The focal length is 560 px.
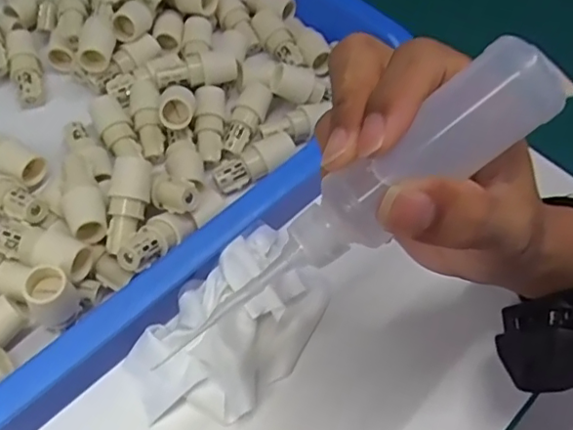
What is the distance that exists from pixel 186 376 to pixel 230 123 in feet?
0.551

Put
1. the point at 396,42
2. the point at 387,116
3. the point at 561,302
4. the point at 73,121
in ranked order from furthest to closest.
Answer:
the point at 396,42 → the point at 73,121 → the point at 561,302 → the point at 387,116

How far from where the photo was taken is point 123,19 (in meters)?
0.381

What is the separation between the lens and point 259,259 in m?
0.308

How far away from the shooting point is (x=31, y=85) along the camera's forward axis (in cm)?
36.5

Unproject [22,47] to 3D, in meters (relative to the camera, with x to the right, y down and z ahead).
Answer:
(-0.181, -0.115, 0.378)

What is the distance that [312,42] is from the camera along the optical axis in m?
0.413

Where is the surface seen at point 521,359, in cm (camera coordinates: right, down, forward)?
(11.2, 6.8, 27.6)

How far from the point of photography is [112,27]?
37.3cm

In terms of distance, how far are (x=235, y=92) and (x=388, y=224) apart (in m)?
0.250

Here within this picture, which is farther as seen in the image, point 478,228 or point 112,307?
point 112,307

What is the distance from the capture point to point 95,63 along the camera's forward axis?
1.211ft

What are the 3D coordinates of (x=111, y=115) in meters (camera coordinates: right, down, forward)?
(-0.112, -0.064, 0.357)

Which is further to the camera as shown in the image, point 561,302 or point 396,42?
point 396,42

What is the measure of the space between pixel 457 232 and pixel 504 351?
0.436ft

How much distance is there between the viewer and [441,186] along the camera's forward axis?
17.6 cm

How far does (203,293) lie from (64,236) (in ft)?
0.261

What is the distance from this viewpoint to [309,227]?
195mm

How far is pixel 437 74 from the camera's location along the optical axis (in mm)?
189

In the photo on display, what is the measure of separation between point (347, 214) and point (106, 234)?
16.4 cm

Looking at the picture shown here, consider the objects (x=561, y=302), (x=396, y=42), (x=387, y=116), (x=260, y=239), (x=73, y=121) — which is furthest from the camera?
(x=396, y=42)

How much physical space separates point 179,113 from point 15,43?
133mm

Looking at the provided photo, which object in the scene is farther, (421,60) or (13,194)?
(13,194)
